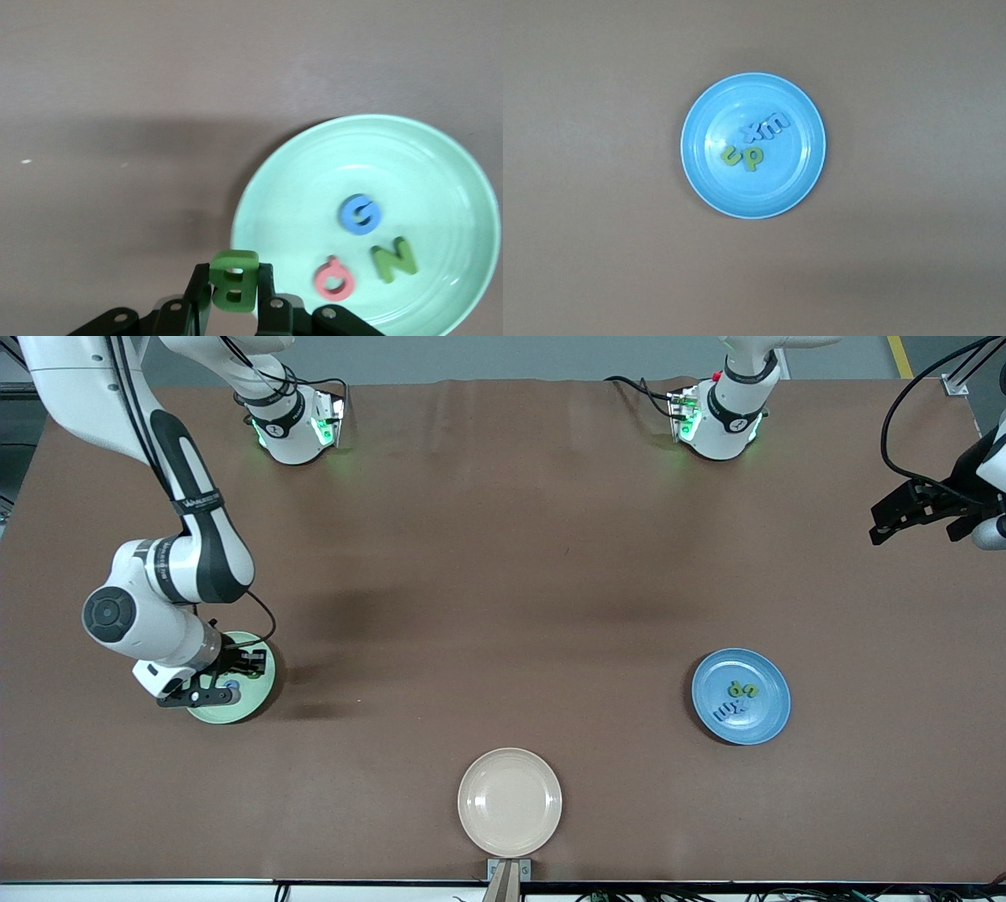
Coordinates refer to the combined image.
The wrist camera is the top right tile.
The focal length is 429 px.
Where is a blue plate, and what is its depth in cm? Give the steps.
Position in the image: (801, 182)
Opposite edges: (680, 146), (826, 146)
Span in the image = 826 - 680 = 146 px
True span ≈ 20.1 cm
Distance = focal length * true span / span in the image = 429 * 20.1 / 146 = 59.1 cm
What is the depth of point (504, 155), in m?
0.632
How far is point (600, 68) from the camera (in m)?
0.609
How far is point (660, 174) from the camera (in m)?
0.625
